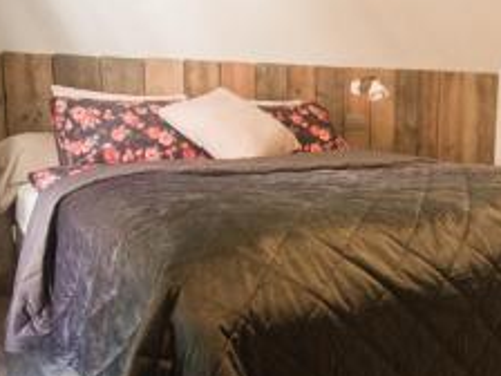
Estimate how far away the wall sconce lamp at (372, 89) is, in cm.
350.6
